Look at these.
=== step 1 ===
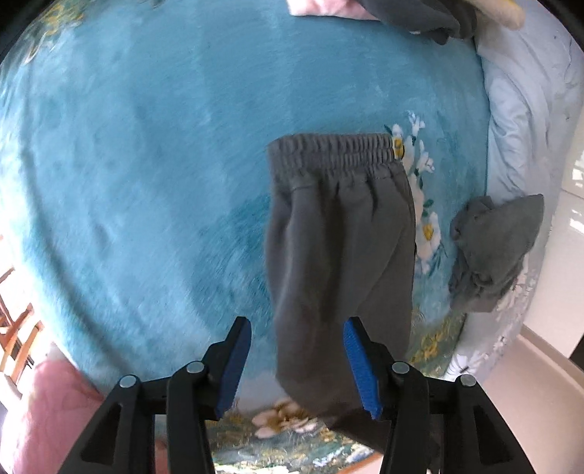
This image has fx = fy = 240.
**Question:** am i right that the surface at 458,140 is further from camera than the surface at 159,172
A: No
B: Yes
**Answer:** B

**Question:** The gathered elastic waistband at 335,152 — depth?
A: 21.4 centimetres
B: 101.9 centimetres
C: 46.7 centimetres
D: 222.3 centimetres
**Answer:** A

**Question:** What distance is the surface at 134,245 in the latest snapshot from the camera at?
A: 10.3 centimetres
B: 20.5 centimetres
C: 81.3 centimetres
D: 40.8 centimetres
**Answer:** B

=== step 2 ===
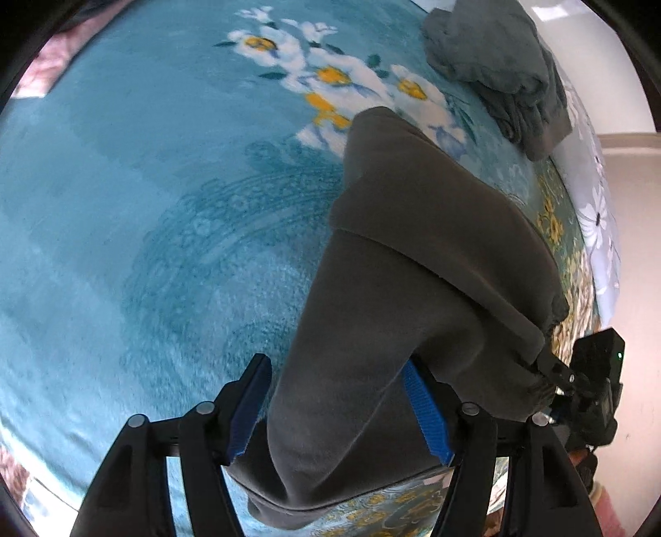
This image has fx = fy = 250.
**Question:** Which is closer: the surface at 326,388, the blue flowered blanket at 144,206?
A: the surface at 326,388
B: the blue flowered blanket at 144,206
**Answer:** A

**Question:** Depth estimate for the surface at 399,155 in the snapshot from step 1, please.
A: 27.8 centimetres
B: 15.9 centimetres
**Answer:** A

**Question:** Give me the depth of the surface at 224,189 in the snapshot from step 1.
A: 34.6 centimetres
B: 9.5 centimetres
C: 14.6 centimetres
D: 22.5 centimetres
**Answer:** D

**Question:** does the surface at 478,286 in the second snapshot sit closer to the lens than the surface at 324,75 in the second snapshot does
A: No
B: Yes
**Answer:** B

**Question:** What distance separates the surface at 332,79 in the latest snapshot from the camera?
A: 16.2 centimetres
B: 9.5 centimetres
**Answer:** A

